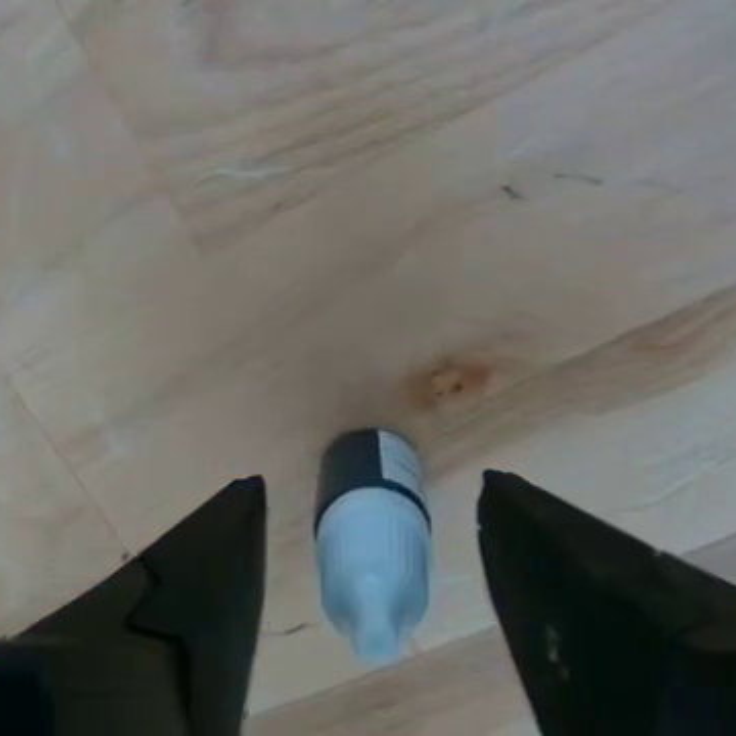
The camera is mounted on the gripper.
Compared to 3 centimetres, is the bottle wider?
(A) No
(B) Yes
A
